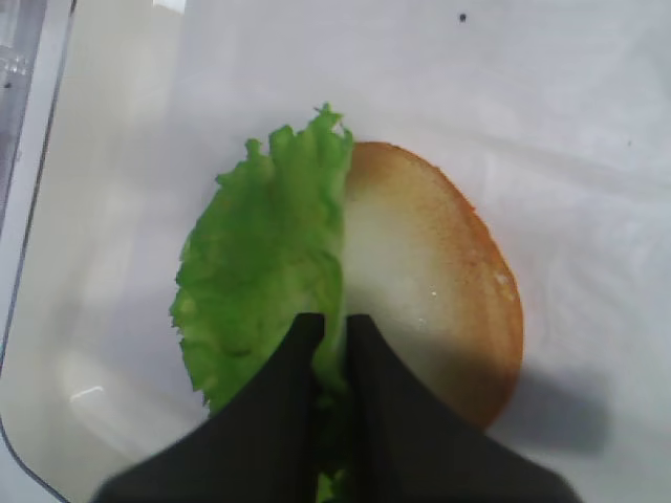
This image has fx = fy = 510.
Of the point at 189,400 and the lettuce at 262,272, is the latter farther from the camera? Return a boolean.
False
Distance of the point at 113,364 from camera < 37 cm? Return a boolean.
True
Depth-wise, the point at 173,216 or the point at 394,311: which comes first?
The point at 394,311.
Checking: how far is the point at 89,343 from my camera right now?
Around 21.7 cm.
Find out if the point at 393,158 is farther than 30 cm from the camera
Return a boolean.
False
